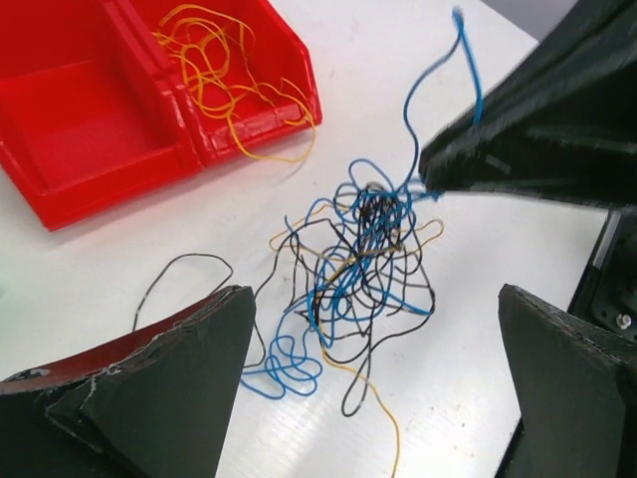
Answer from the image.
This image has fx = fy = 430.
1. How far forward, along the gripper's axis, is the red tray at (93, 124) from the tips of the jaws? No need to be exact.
238 mm
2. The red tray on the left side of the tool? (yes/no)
yes
